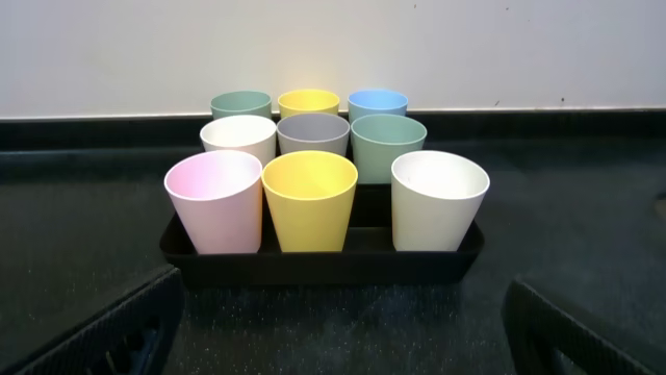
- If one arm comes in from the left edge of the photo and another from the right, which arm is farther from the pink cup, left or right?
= right
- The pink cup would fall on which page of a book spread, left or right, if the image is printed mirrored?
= right
